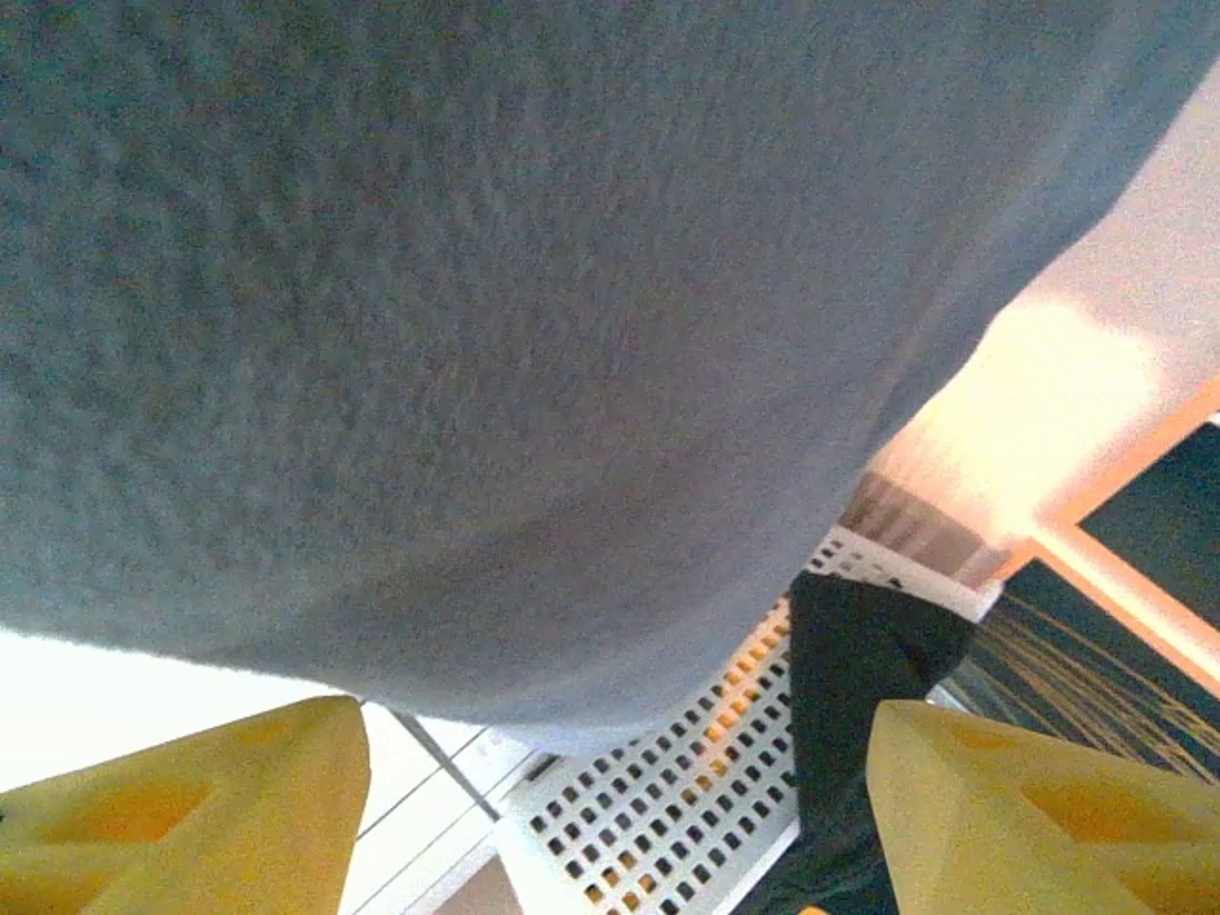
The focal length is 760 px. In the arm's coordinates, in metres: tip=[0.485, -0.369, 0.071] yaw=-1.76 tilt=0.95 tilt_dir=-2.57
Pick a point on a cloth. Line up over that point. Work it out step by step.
Cloth: at (870, 647)
Where the gripper would land: (367, 461)
Offset right in the picture ≈ 0.149 m
Offset up in the picture ≈ -0.284 m
Picture right, in the arm's axes = (cos(yaw), sin(yaw)) = (cos(-1.76), sin(-1.76)) = (-0.188, -0.982)
Picture up, in the arm's axes = (-sin(yaw), cos(yaw)) = (0.982, -0.188)
Move = offset right × picture right + offset up × picture up = 0.149 × (-0.188, -0.982) + (-0.284) × (0.982, -0.188) = (-0.307, -0.093) m
Goal = tip + move = (0.485, -0.369) + (-0.307, -0.093) = (0.178, -0.462) m
Distance to move = √((-0.307)² + (-0.093)²) = 0.321 m
Lined up to begin with (within 0.02 m)? 0.321 ≥ 0.02, so no
